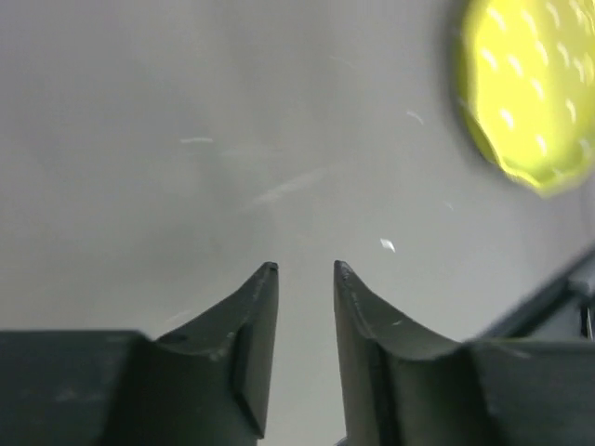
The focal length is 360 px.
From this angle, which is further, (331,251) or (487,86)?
(487,86)

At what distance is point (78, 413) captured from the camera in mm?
30

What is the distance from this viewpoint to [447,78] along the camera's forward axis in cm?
25.4

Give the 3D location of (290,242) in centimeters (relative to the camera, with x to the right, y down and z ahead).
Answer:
(-0.7, 1.1, 21.5)

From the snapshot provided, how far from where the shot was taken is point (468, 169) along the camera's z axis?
0.275 m

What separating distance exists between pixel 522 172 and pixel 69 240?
31.1 cm

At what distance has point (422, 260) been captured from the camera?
0.267 meters

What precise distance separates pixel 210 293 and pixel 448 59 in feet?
0.731

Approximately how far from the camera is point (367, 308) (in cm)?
9.3

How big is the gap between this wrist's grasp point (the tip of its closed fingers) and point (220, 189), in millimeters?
72

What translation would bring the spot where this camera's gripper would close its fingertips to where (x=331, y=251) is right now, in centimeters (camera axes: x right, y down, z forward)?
(1.7, -0.2, 8.0)

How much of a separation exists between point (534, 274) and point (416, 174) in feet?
0.586

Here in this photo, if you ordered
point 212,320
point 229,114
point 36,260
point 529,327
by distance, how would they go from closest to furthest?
point 212,320 → point 36,260 → point 229,114 → point 529,327

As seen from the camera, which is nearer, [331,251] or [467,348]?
[467,348]

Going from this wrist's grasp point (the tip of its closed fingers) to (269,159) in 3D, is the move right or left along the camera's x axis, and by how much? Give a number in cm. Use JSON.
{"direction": "left", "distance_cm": 1.9}

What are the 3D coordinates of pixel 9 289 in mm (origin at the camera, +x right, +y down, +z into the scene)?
(-127, 29, 156)

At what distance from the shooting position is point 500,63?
10.54 inches

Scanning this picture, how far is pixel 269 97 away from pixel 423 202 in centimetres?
13.3

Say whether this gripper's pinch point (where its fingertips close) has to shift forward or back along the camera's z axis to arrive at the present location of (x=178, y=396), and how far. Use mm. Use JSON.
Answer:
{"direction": "back", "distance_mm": 103}

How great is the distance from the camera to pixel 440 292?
27.9 cm

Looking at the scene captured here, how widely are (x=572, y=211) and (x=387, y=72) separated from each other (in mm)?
254

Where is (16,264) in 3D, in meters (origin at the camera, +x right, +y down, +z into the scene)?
(-0.124, 0.018, 0.156)

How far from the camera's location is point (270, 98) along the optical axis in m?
0.198

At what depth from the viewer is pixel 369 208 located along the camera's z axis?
0.782ft

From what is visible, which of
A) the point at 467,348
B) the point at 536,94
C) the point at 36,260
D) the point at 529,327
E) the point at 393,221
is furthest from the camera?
the point at 529,327

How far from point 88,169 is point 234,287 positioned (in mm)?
93

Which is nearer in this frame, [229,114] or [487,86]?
[229,114]
